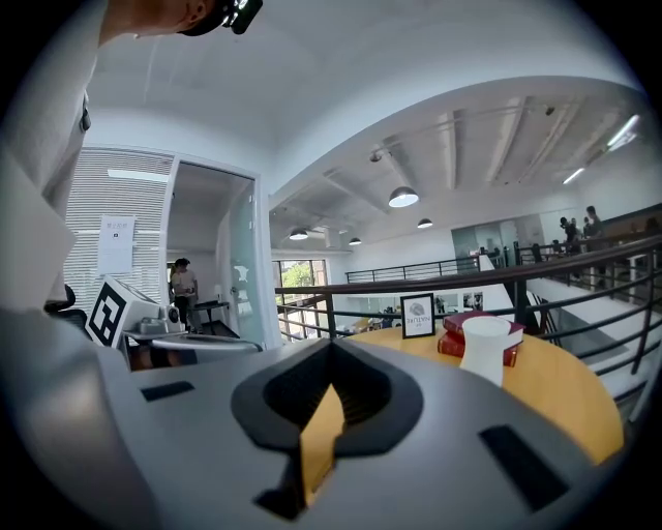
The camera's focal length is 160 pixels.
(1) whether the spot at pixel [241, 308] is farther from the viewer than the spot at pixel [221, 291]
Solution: no
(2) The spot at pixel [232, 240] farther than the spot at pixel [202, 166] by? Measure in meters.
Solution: 0.89
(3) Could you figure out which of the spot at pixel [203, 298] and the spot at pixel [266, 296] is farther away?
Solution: spot at pixel [203, 298]
